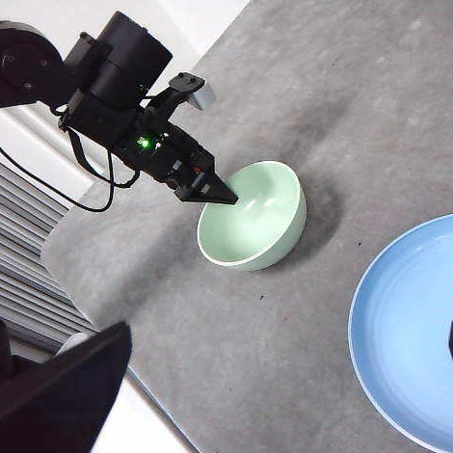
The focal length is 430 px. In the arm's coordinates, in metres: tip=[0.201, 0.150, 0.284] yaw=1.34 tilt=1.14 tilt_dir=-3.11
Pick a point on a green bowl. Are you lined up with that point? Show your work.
Green bowl: pixel (254, 217)
Where the gripper would land, going straight down: below the picture
Gap right in the picture: about -0.174 m
Gap up in the picture: about 0.295 m
Picture right, in the arm's axes = (cos(yaw), sin(yaw)) = (cos(1.34), sin(1.34)) = (0.229, 0.973)
Picture up, in the arm's axes = (-sin(yaw), cos(yaw)) = (-0.973, 0.229)
Move = gap right * picture right + gap up * picture up = -0.174 * (0.229, 0.973) + 0.295 * (-0.973, 0.229) = (-0.327, -0.102) m
Target = tip + move = (0.201, 0.150) + (-0.327, -0.102) = (-0.126, 0.048) m
Distance to move = sqrt((-0.327)^2 + (-0.102)^2) = 0.343 m
Lined up (within 0.02 m)? 0.343 >= 0.02, so no
